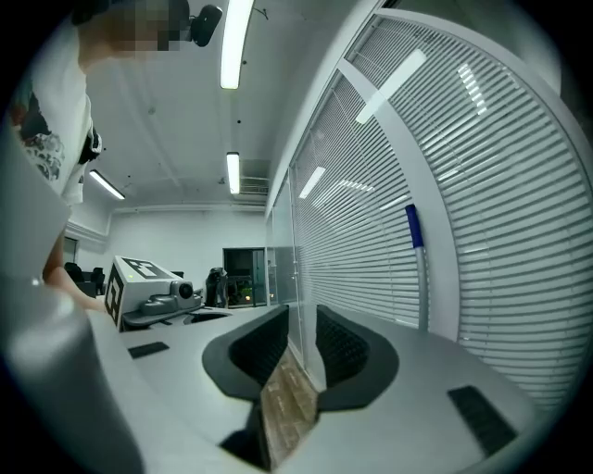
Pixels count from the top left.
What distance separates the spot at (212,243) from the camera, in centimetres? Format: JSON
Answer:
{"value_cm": 350.4}
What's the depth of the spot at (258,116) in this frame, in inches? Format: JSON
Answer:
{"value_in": 79.7}
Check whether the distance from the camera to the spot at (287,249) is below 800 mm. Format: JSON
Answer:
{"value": false}
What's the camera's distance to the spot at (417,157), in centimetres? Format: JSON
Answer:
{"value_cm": 32.5}
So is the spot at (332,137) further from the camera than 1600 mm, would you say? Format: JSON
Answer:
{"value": false}
